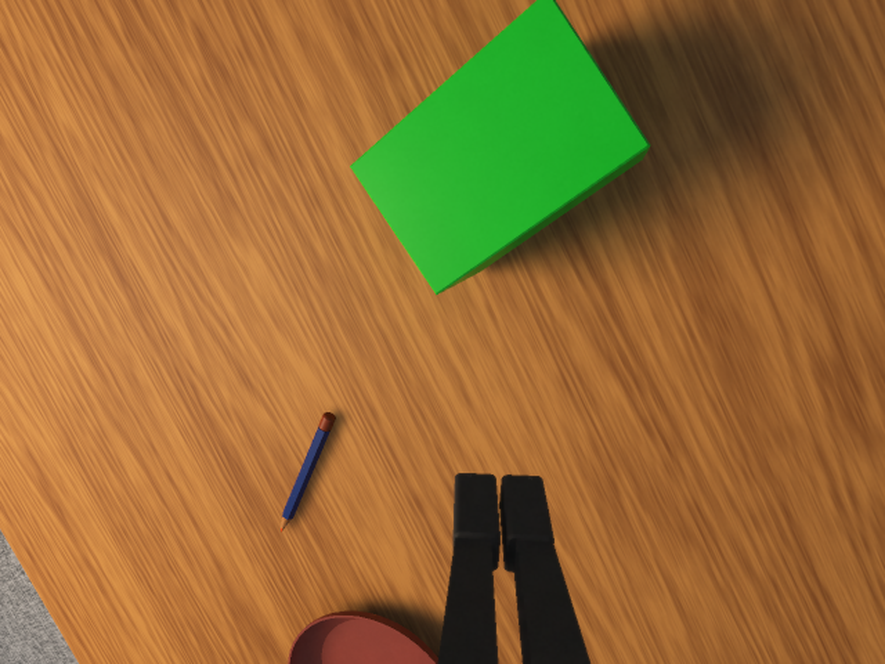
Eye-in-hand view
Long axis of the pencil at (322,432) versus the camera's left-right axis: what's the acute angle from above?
65 deg.
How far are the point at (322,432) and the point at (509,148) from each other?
225 mm.
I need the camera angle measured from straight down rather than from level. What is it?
22 deg.
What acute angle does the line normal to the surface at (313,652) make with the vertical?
34 deg.
